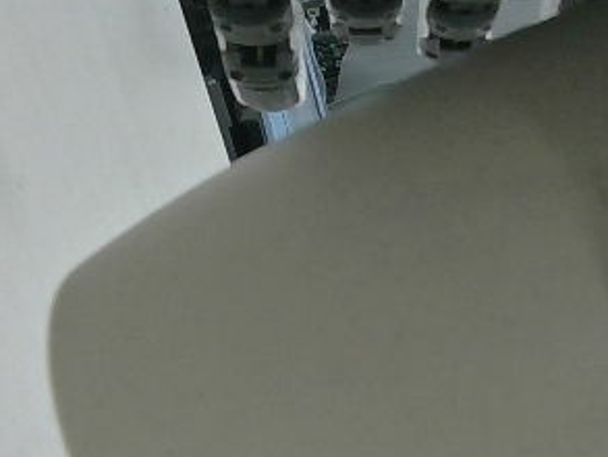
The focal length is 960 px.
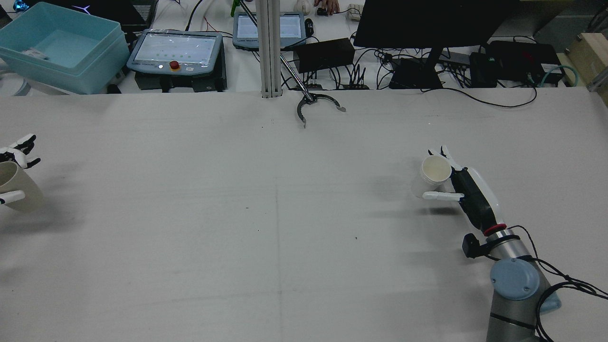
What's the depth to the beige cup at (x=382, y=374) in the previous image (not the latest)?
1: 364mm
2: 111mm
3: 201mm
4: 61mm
2
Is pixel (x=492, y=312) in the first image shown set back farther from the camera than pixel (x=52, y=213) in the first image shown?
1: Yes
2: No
2
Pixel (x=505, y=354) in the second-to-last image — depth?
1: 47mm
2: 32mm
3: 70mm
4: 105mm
4
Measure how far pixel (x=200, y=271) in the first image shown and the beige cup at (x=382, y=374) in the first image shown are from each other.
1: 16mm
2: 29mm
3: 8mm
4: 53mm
2
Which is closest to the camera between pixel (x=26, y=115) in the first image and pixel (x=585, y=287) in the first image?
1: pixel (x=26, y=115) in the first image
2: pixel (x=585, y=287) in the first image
2
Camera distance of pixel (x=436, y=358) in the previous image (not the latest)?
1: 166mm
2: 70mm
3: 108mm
3
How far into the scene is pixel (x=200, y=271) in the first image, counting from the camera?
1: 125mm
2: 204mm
1
